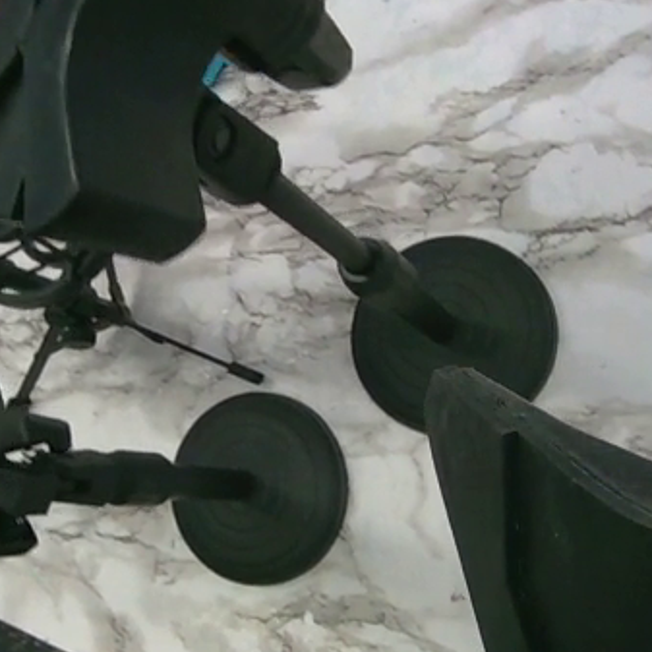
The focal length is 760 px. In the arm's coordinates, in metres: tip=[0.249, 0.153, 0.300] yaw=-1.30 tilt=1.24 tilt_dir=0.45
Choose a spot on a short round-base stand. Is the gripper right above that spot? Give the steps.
Short round-base stand: at (262, 538)
Where the gripper would land: (488, 481)
Offset right in the picture ~ -0.125 m
Offset up in the picture ~ -0.025 m
Picture right, in the arm's axes = (cos(yaw), sin(yaw)) = (cos(-1.30), sin(-1.30)) = (0.267, -0.964)
Picture up, in the arm's axes = (-sin(yaw), cos(yaw)) = (0.964, 0.267)
Move = offset right * picture right + offset up * picture up = -0.125 * (0.267, -0.964) + (-0.025) * (0.964, 0.267) = (-0.057, 0.114) m
New position = tip + move = (0.249, 0.153) + (-0.057, 0.114) = (0.192, 0.267) m
Distance to move = sqrt((-0.057)**2 + 0.114**2) = 0.127 m
Lined up (within 0.02 m)? 0.127 >= 0.02, so no
